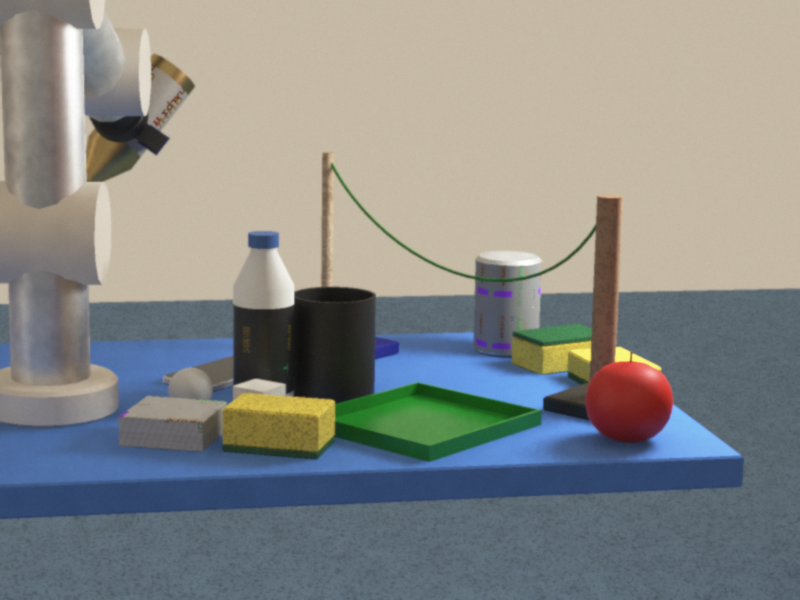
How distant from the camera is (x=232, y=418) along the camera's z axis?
1.482 metres

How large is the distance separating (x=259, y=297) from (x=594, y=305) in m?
0.325

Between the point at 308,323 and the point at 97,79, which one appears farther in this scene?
the point at 97,79

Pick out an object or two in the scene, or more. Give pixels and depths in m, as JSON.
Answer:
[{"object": "can", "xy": [505, 300], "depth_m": 1.850}, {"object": "mug", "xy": [334, 343], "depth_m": 1.635}]

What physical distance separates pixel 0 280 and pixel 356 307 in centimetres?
34.0

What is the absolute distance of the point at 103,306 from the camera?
19.767ft

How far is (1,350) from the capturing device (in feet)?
6.098

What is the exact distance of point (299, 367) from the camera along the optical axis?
65.19 inches

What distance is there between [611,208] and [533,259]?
26.9cm

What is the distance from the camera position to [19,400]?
1547 millimetres

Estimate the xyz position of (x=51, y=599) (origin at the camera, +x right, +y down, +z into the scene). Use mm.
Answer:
(-682, 586, 3268)

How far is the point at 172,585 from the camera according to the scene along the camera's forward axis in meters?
3.353

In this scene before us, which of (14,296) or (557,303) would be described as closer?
(14,296)

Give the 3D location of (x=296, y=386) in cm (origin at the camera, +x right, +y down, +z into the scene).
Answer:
(-10.3, 8.6, 166.4)

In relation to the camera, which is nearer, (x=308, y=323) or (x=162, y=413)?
(x=162, y=413)

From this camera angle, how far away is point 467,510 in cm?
384.7

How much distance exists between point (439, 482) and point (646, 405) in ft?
0.669

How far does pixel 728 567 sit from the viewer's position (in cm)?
351.1
